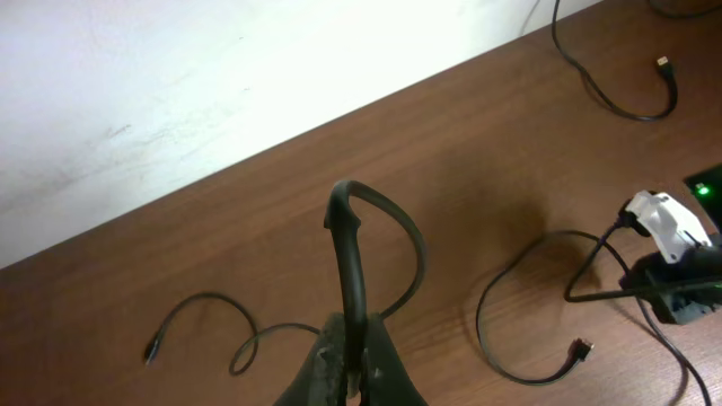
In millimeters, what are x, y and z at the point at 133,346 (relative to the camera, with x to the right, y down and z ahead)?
(-351, 219, 557)

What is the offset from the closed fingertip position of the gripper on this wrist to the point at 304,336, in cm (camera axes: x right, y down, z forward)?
(-8.3, 15.8, 43.4)

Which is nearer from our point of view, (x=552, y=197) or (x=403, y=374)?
(x=403, y=374)

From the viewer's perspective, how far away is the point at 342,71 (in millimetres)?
584

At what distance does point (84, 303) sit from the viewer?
597 millimetres

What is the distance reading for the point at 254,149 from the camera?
657mm

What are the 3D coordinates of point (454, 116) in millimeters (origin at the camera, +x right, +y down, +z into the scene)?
(161, -154, 643)

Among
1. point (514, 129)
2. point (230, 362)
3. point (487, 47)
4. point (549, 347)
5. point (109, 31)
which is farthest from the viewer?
point (487, 47)

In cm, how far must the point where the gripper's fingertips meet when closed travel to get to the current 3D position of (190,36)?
46.1

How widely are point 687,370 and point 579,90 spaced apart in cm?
44.3

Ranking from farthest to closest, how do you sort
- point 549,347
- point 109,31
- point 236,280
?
point 236,280 → point 549,347 → point 109,31

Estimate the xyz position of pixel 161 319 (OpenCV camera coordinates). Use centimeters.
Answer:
(-31.3, 18.1, 56.8)

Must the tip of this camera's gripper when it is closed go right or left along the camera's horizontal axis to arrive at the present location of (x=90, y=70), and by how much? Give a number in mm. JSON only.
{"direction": "left", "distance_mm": 314}

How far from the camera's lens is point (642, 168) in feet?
1.836

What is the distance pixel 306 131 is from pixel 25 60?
1.264 feet

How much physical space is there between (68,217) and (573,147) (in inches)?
33.04

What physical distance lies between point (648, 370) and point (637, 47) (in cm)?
54.3

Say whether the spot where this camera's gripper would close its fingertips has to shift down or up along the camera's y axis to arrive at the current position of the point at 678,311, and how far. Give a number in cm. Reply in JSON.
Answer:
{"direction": "down", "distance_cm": 7.3}

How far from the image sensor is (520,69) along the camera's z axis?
665 mm

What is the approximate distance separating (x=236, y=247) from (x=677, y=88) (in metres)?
0.779

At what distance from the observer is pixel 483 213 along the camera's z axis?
566 mm

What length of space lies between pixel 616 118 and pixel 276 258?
0.601 metres

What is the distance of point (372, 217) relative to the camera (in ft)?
1.935

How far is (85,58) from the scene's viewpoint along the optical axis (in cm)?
40.6

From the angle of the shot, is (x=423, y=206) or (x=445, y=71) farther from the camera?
(x=445, y=71)

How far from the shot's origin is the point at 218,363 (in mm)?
531

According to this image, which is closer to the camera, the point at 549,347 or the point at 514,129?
the point at 549,347
